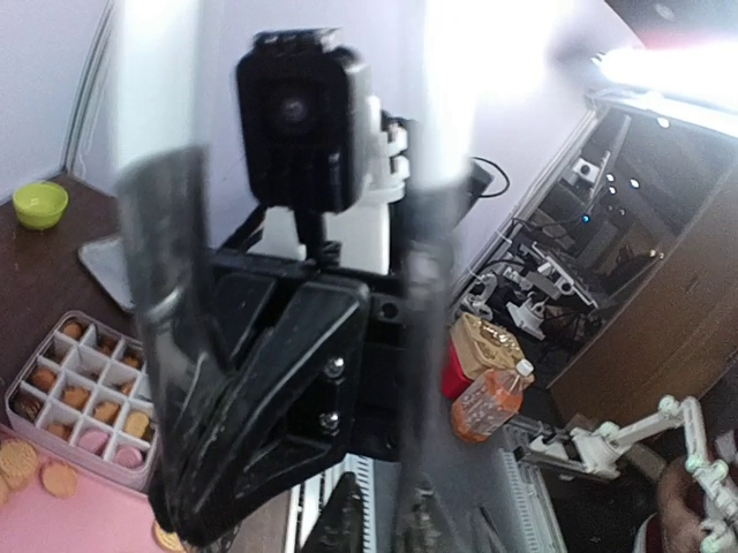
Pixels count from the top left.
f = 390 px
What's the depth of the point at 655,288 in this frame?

Around 226.9 centimeters.

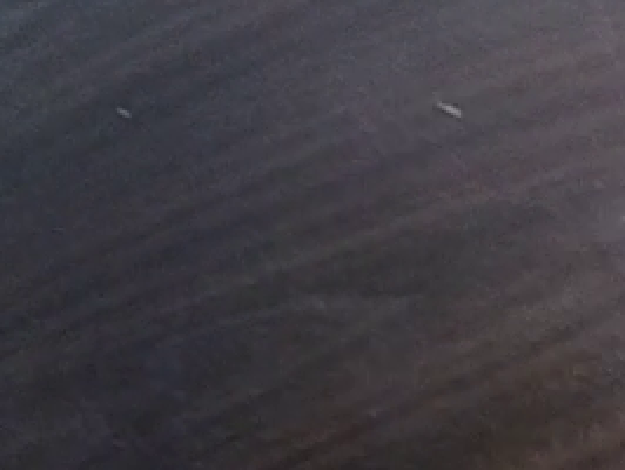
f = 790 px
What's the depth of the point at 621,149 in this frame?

Around 20.9 centimeters.

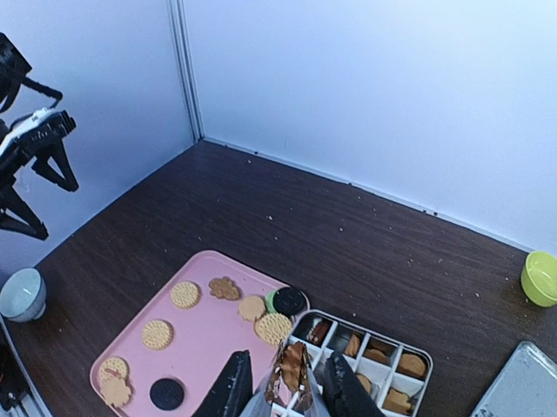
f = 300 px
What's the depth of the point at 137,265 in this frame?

Around 48.9 centimeters.

